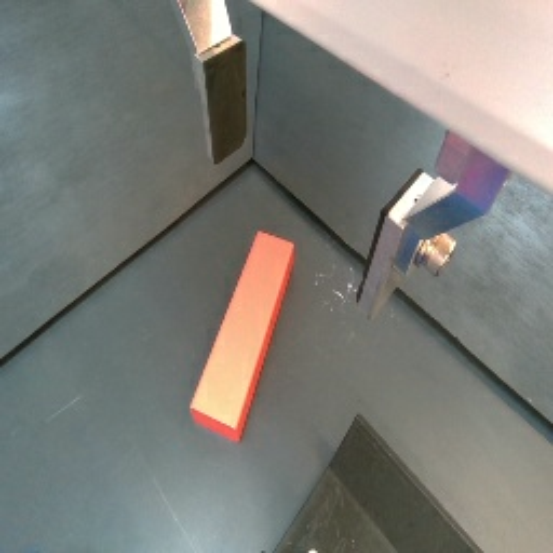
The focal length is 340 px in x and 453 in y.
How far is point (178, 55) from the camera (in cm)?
37.2
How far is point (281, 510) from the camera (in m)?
0.25
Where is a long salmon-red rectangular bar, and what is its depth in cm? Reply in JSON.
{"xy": [243, 333], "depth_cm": 29.3}
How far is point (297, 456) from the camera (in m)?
0.27
